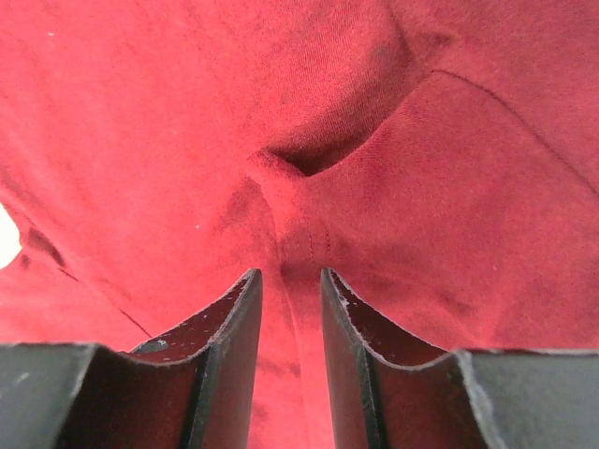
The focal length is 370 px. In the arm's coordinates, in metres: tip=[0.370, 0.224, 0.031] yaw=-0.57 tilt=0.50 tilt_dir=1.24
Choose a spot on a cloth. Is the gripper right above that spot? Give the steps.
Cloth: pixel (402, 145)
Where the gripper would land: (293, 267)
Offset right in the image ≈ 0.038 m
Offset up in the image ≈ 0.055 m
Image right, in the arm's axes = (cos(yaw), sin(yaw)) = (cos(-0.57), sin(-0.57)) = (0.842, -0.540)
Image up, in the arm's axes = (-sin(yaw), cos(yaw)) = (0.540, 0.842)
Move = offset right * image right + offset up * image up = 0.038 * (0.842, -0.540) + 0.055 * (0.540, 0.842) = (0.062, 0.026) m
New position = tip + move = (0.370, 0.224) + (0.062, 0.026) = (0.432, 0.250) m
Length of the move = sqrt(0.062^2 + 0.026^2) = 0.067 m
Lined up (within 0.02 m)? 0.067 >= 0.02, so no
